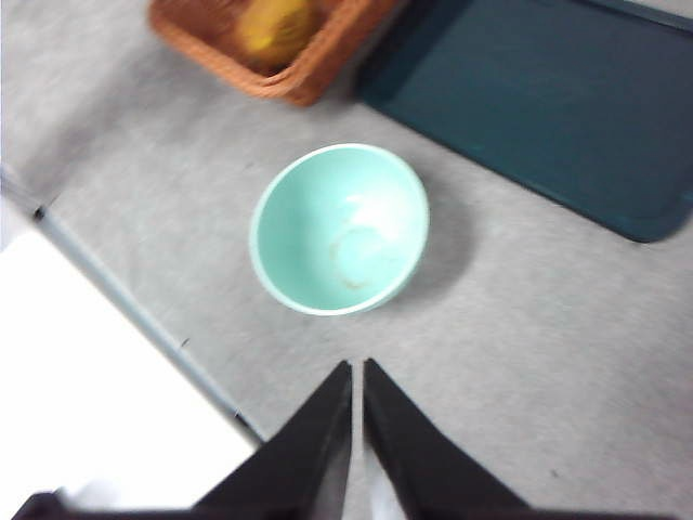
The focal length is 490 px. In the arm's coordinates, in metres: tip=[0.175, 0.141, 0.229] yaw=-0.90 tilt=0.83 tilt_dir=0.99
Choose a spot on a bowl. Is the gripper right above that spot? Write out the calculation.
Bowl: at (340, 224)
Spot straight below the gripper: (462, 433)
Error right in the image ≈ -0.076 m
Error up in the image ≈ 0.149 m
Image right, in the arm's axes = (cos(yaw), sin(yaw)) = (cos(-0.90), sin(-0.90)) = (0.622, -0.783)
Image up, in the arm's axes = (-sin(yaw), cos(yaw)) = (0.783, 0.622)
Move = error right * image right + error up * image up = -0.076 * (0.622, -0.783) + 0.149 * (0.783, 0.622) = (0.069, 0.152) m
Target = tip + move = (0.175, 0.141) + (0.069, 0.152) = (0.244, 0.293) m
Distance to move = sqrt(0.069^2 + 0.152^2) = 0.167 m
Lined up (within 0.02 m)? 0.167 >= 0.02, so no
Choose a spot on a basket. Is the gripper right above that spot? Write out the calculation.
Basket: at (188, 24)
Spot straight below the gripper: (462, 433)
Error right in the image ≈ -0.213 m
Error up in the image ≈ 0.358 m
Image right, in the arm's axes = (cos(yaw), sin(yaw)) = (cos(-0.90), sin(-0.90)) = (0.622, -0.783)
Image up, in the arm's axes = (-sin(yaw), cos(yaw)) = (0.783, 0.622)
Move = error right * image right + error up * image up = -0.213 * (0.622, -0.783) + 0.358 * (0.783, 0.622) = (0.148, 0.389) m
Target = tip + move = (0.175, 0.141) + (0.148, 0.389) = (0.323, 0.530) m
Distance to move = sqrt(0.148^2 + 0.389^2) = 0.416 m
Lined up (within 0.02 m)? 0.416 >= 0.02, so no
